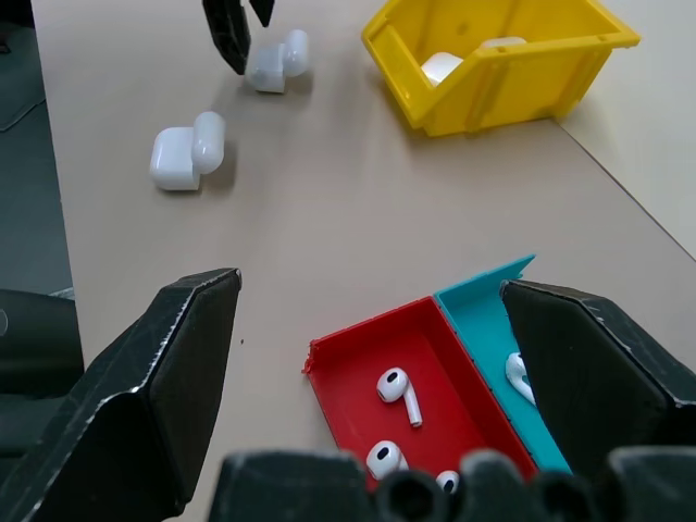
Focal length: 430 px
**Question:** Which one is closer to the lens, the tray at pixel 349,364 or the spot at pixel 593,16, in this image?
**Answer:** the tray at pixel 349,364

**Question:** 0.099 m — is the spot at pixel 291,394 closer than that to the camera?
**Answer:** no

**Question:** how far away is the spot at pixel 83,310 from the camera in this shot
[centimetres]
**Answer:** approx. 23.3 cm

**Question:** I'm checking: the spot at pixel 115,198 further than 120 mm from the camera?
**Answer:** yes

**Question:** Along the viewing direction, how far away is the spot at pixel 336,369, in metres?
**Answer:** approx. 0.227 m

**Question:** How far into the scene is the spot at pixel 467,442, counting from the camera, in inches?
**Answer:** approx. 8.3 in

